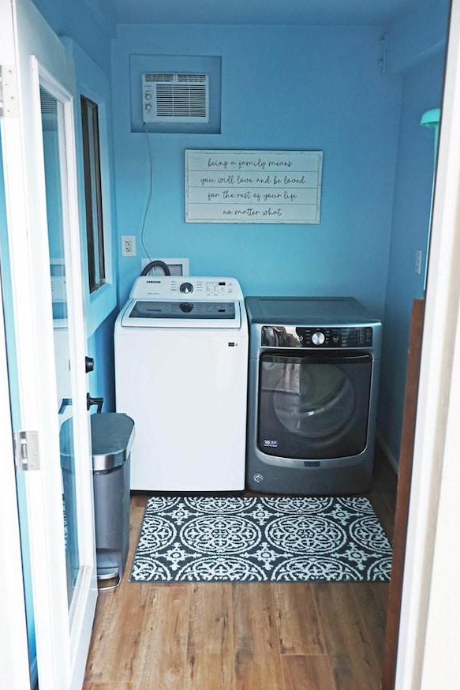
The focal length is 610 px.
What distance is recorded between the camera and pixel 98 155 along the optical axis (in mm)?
3026

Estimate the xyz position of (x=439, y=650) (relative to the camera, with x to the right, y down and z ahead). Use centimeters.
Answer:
(45, 66, 132)

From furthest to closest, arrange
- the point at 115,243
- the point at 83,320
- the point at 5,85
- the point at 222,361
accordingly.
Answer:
the point at 115,243 → the point at 222,361 → the point at 83,320 → the point at 5,85

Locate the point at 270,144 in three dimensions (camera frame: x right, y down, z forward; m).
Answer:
(0.22, -1.07, 3.27)

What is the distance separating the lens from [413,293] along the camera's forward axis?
3.03 meters

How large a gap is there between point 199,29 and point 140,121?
54cm

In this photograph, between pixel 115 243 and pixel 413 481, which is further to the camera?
pixel 115 243

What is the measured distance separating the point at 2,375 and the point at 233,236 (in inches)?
90.0

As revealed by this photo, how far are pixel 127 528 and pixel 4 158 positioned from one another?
1.66m

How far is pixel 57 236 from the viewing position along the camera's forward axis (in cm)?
171

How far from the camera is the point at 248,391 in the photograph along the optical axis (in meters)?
2.92

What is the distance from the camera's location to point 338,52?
3.19 metres

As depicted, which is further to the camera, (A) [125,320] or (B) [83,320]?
(A) [125,320]

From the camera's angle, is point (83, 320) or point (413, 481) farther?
point (83, 320)

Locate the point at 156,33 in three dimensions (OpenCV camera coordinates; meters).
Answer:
(-0.38, -1.60, 3.13)

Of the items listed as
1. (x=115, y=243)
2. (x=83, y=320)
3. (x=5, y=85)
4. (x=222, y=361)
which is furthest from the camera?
(x=115, y=243)

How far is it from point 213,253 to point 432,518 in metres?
2.35

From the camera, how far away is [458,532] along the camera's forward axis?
125cm

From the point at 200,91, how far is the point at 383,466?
2.23 m

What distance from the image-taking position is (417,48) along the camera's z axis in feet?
8.81

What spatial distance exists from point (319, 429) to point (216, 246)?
117 cm

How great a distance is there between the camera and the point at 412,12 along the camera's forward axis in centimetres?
274

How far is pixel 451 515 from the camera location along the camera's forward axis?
1.25m
